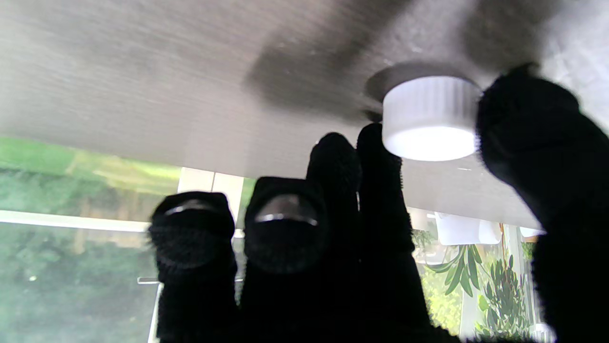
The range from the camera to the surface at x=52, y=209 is two hundred ninety-nine millimetres.
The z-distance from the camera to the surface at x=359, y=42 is sixty-two millimetres.
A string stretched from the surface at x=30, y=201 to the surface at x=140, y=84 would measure three hundred twenty-five millimetres.
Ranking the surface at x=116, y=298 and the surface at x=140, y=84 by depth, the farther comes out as the surface at x=116, y=298.
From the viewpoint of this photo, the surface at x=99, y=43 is seventy-six millimetres away.
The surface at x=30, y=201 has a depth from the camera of two hundred ninety-two millimetres.
